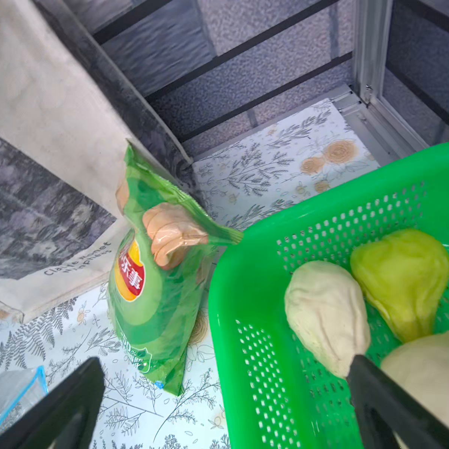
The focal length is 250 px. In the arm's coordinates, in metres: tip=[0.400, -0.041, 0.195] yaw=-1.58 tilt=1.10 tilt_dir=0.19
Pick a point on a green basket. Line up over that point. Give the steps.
Green basket: at (249, 280)
Spot straight below the gripper: (294, 393)
Gap right in the picture ≈ -0.020 m
Gap up in the picture ≈ 0.080 m
Picture right, in the arm's axes = (cos(yaw), sin(yaw)) = (cos(-1.58), sin(-1.58)) = (-0.009, -1.000)
Picture up, in the arm's axes = (-sin(yaw), cos(yaw)) = (1.000, -0.009)
Move = gap right * picture right + gap up * picture up = -0.020 * (-0.009, -1.000) + 0.080 * (1.000, -0.009) = (0.080, 0.019) m
Goal = tip + move = (0.400, -0.041) + (0.080, 0.019) = (0.480, -0.022) m
Distance to move = sqrt(0.080^2 + 0.019^2) = 0.082 m
Lined up already (within 0.02 m)? 0.082 >= 0.02, so no
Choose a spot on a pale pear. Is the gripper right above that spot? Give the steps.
Pale pear: at (326, 314)
Spot straight below the gripper: (294, 393)
Gap right in the picture ≈ 0.041 m
Gap up in the picture ≈ 0.046 m
Picture right, in the arm's axes = (cos(yaw), sin(yaw)) = (cos(-1.58), sin(-1.58)) = (-0.009, -1.000)
Picture up, in the arm's axes = (-sin(yaw), cos(yaw)) = (1.000, -0.009)
Move = gap right * picture right + gap up * picture up = 0.041 * (-0.009, -1.000) + 0.046 * (1.000, -0.009) = (0.046, -0.041) m
Goal = tip + move = (0.400, -0.041) + (0.046, -0.041) = (0.446, -0.082) m
Distance to move = sqrt(0.046^2 + (-0.041)^2) = 0.062 m
Lined up (within 0.02 m)? 0.062 >= 0.02, so no
